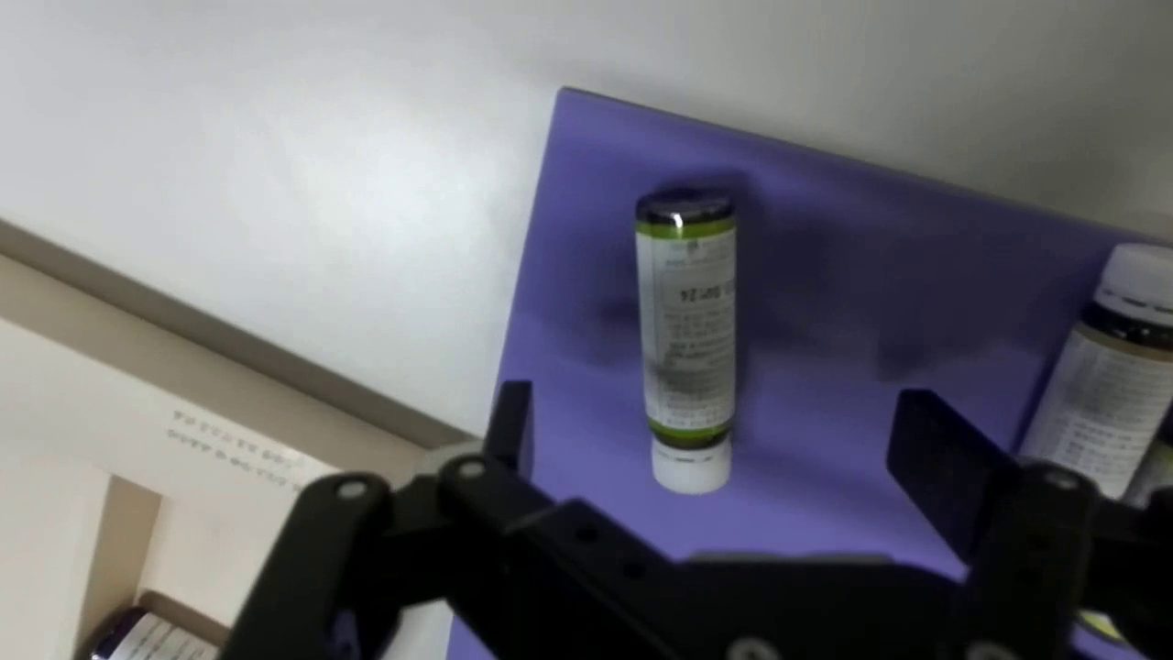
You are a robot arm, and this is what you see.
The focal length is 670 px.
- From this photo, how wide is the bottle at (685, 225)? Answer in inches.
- About 1.0in
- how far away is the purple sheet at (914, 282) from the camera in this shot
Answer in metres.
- About 0.180m
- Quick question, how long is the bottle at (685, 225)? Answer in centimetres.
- About 8.6cm
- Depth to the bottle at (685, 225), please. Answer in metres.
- About 0.164m
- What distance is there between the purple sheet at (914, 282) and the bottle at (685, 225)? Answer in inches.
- About 2.6in
